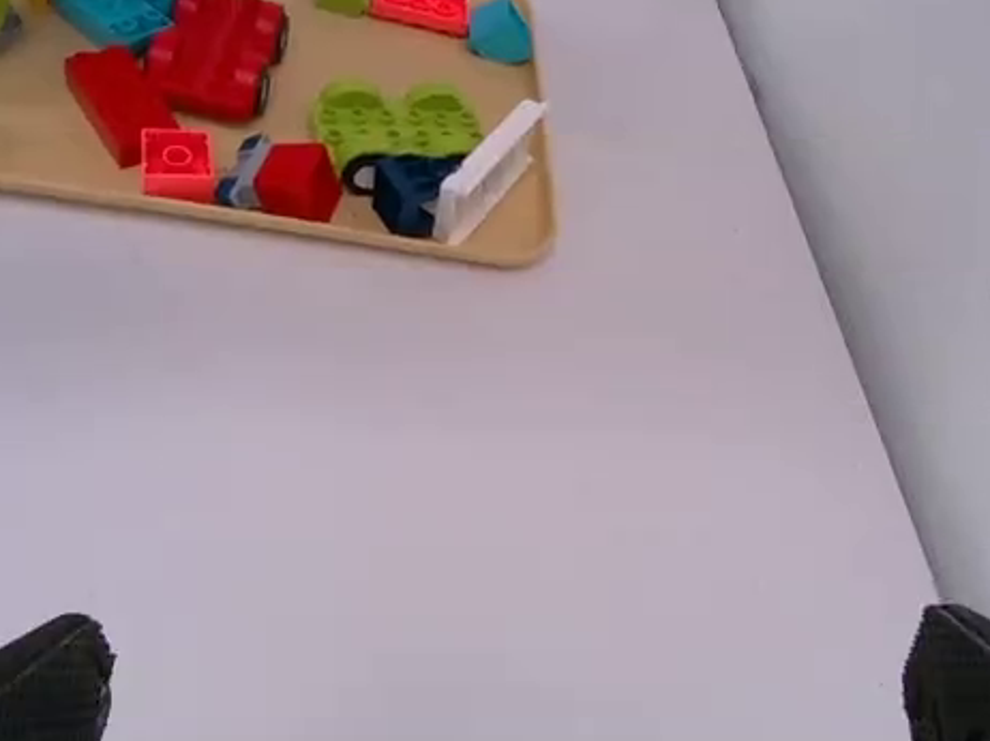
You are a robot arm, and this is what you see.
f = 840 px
If the gripper were to line up with the block at (123, 106), would it shift left or right?

left

What is the depth gap between the gripper fingertips and the block at (123, 106), along the approach direction only? Give it in centimeters. Just the number.

35.4

